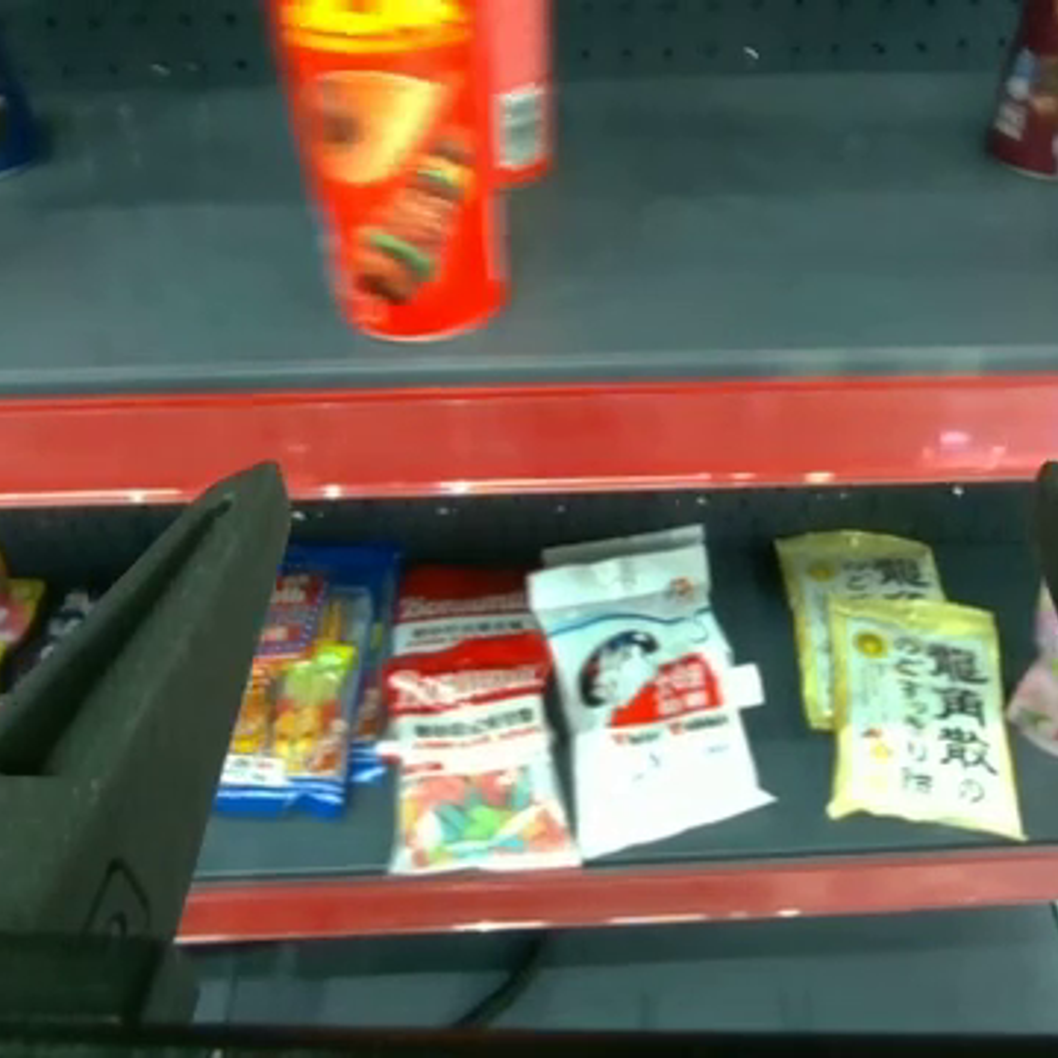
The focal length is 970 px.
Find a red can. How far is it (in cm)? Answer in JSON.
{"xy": [383, 57], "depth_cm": 30.1}
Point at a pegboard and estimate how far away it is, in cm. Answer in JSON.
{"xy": [89, 45], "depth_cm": 55.3}
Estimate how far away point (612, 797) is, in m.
0.69
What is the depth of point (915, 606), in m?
0.80
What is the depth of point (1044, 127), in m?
0.47
